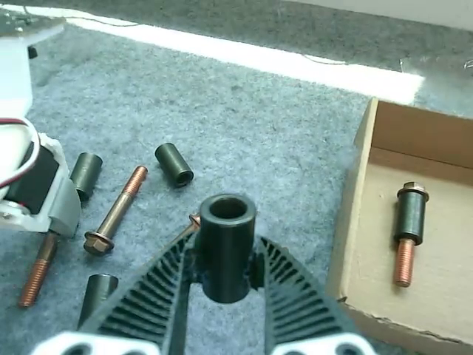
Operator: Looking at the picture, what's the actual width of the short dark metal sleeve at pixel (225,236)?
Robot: 0.8 inches.
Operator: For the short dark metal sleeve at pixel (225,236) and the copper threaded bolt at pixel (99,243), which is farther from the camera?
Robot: The copper threaded bolt.
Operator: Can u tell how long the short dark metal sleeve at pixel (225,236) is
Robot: 1.5 inches.
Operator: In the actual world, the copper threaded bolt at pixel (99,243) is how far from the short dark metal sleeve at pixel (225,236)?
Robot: 5.8 inches.
